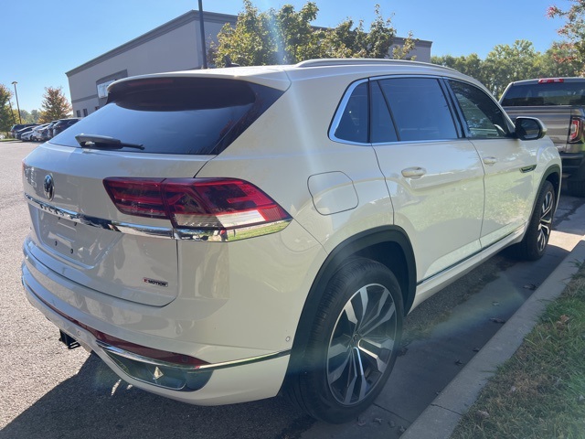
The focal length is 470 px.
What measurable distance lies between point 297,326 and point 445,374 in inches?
58.0

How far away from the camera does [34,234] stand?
8.73ft

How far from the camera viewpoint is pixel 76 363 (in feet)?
10.3

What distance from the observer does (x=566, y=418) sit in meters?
2.28

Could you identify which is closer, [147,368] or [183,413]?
[147,368]

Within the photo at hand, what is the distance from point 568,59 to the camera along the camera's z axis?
17516 mm

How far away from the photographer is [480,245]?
11.7 ft

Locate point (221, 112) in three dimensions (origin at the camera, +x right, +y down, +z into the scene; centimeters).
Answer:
(-32, -48, 210)

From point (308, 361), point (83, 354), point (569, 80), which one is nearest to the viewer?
point (308, 361)

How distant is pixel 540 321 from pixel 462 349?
0.57 m

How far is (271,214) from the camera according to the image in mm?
1891

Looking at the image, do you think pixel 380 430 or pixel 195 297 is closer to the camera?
pixel 195 297

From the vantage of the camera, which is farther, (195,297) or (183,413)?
(183,413)

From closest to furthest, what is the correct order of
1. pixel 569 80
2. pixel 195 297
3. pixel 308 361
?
1. pixel 195 297
2. pixel 308 361
3. pixel 569 80

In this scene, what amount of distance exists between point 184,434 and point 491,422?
157cm

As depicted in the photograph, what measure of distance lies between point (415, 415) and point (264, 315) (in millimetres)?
1287

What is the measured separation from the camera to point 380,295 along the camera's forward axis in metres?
2.55

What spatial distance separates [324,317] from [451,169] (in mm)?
1437

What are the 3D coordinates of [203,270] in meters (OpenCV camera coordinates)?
(-0.34, 0.20, 1.80)

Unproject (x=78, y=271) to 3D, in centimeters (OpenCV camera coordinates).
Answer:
(-100, 24, 219)

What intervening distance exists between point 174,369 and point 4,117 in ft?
228

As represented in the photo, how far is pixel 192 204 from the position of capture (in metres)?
1.79

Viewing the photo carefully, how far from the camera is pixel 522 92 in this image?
8953 mm
